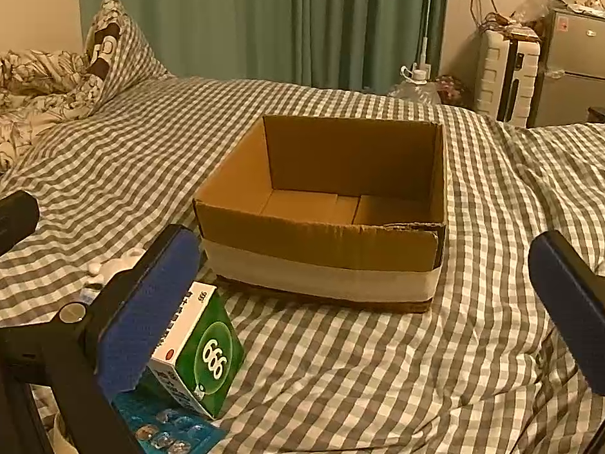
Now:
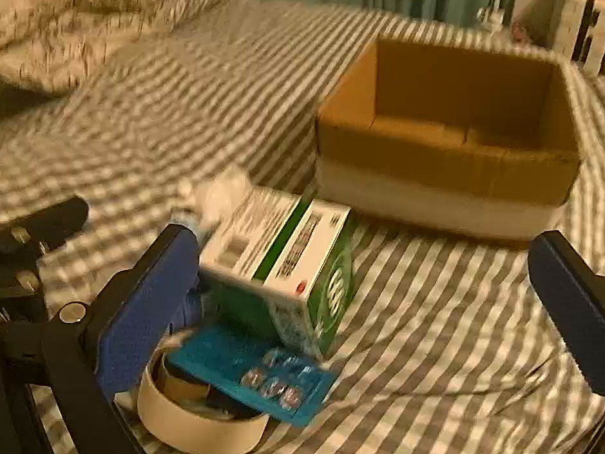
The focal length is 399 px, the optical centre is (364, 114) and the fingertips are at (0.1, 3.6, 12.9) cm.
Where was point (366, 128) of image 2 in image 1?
[237, 210]
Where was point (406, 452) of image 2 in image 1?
out of view
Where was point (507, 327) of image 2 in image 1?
[392, 387]
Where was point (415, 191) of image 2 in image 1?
[291, 264]
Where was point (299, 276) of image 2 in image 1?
[168, 345]
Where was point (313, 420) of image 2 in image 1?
out of view
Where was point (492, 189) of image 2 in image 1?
[358, 261]
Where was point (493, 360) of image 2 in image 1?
[373, 419]
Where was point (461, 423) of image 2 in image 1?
out of view
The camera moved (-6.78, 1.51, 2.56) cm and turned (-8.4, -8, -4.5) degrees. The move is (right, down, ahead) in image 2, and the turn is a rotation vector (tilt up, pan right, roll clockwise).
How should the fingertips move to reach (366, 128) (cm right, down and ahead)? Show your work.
Match in image 1: (237, 210)
Lens distortion: too large to triangulate
Depth by eye ≈ 30.2 cm
Right of the camera = (x − centre x) × depth ÷ focal length = (366 − 364) × 30.2 ÷ 399 = 0.2 cm
Down from the camera = (y − centre y) × depth ÷ focal length = (128 − 114) × 30.2 ÷ 399 = 1.1 cm
From the fingertips = (right, down, depth) − fingertips = (0.2, 1.1, 30.2) − (0.1, 3.6, 12.9) = (0.1, -2.5, 17.3) cm
Is that point where the fingertips would close? no
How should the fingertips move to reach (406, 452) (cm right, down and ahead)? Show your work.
Match in image 1: out of view, so can't triangulate
Depth by eye ≈ 16.8 cm
Right of the camera ≈ 2.4 cm
Down from the camera ≈ 19.6 cm
From the fingertips = (right, down, depth) − fingertips = (2.4, 19.6, 16.8) − (0.1, 3.6, 12.9) = (2.3, 16.0, 3.9) cm
Is that point where the fingertips would close? no
